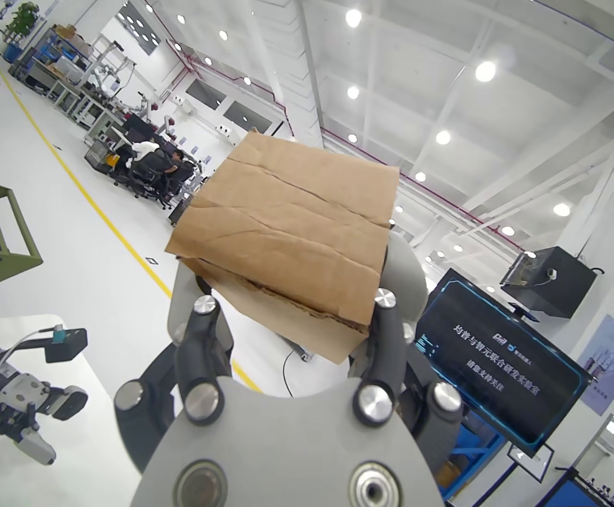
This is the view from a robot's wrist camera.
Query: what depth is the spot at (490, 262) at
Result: 538.8 centimetres
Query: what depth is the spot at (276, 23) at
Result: 357.8 centimetres
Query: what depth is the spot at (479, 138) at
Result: 349.5 centimetres
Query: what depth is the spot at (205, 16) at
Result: 479.0 centimetres
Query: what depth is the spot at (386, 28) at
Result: 309.2 centimetres
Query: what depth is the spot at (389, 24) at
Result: 302.7 centimetres
